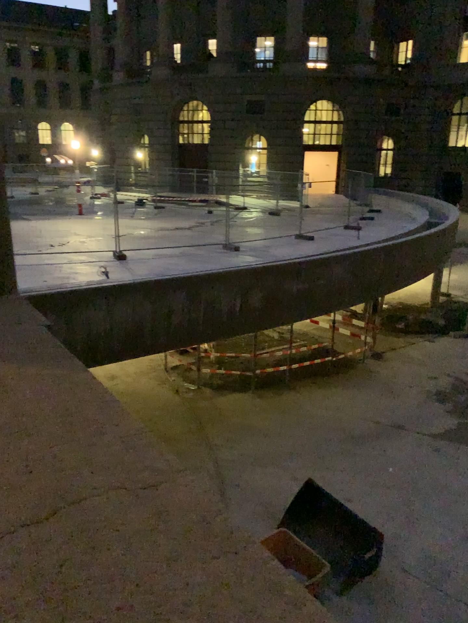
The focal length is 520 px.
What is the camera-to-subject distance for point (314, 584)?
2.07ft

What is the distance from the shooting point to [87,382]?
44.9 inches

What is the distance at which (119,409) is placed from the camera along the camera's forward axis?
103 cm

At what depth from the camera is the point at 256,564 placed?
2.11 feet

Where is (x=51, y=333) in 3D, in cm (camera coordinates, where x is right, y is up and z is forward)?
(-51, -8, 146)

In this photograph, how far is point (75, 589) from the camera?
598 millimetres

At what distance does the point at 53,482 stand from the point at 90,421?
0.61ft

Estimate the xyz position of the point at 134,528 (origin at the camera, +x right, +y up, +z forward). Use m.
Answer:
(-0.13, -0.30, 0.69)

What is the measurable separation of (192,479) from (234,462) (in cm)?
12

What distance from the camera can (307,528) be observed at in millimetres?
704

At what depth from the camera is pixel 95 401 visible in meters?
1.05

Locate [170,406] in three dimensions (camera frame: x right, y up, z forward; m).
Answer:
(-0.13, -0.22, 1.12)

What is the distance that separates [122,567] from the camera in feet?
2.05

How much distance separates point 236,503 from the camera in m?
0.77
